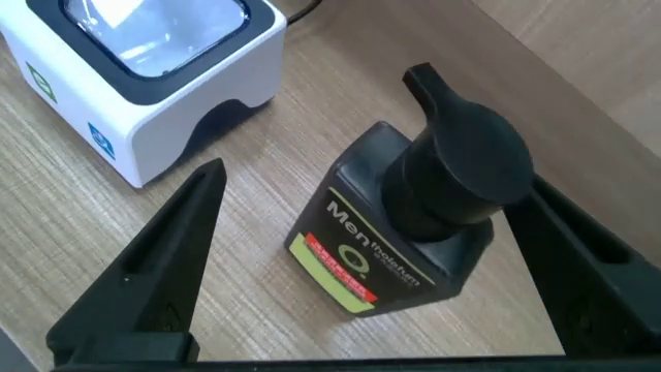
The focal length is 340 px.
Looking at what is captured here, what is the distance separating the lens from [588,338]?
78 mm

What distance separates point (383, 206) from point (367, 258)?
0.096 feet

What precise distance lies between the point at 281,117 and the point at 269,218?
77mm

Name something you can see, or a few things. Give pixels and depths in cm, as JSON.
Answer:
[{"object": "scanner", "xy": [145, 71], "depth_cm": 15.2}, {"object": "bottle", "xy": [414, 238], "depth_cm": 10.5}]

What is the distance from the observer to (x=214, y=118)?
0.633ft

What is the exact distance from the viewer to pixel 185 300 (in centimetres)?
8.6

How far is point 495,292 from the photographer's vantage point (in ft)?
0.741

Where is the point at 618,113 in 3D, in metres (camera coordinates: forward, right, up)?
(0.373, 0.322, 0.081)

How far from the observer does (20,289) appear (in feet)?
0.506

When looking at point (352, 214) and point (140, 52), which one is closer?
point (352, 214)

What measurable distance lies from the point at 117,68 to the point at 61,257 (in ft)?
0.315

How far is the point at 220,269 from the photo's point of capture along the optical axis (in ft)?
0.595

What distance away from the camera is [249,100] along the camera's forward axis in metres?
0.209

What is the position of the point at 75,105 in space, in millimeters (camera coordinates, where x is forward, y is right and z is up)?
(159, -120, 38)

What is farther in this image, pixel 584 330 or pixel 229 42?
pixel 229 42

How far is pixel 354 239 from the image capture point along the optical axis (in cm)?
12.4

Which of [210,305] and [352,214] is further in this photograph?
[210,305]

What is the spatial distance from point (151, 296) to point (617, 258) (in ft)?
0.350
